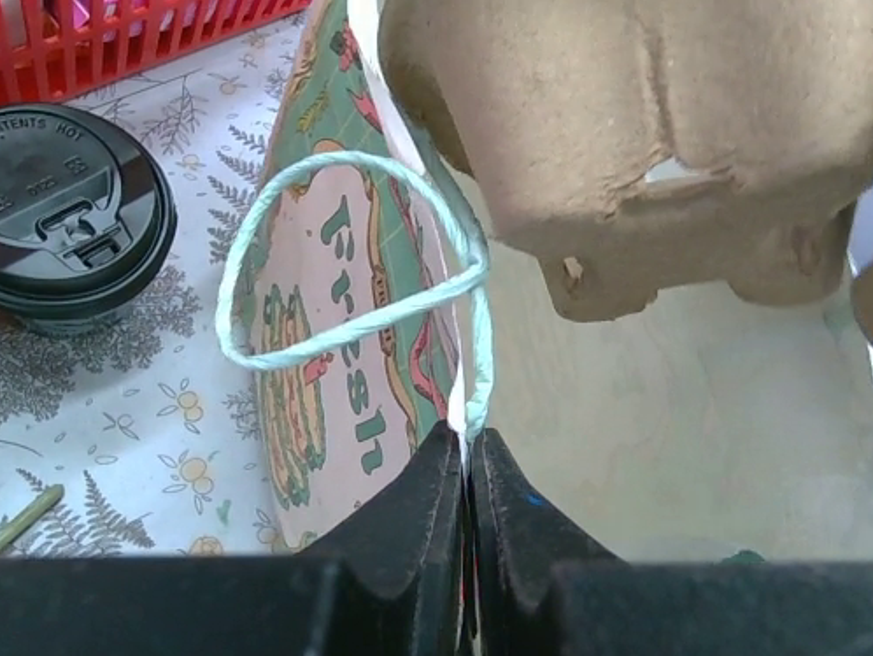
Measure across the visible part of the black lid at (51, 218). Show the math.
Real size: about 8.7 cm
Edge pixels: (51, 106), (51, 318)
Apparent size = 318 - 106 = 212 px
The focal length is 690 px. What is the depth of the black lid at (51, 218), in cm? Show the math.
Distance from the camera = focal length * real size / apparent size = 690 * 8.7 / 212 = 28.3 cm
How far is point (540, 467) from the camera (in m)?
0.265
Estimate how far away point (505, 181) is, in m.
0.116
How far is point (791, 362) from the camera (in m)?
0.194
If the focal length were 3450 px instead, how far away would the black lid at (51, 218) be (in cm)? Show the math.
Distance from the camera = focal length * real size / apparent size = 3450 * 8.7 / 212 = 141.6 cm
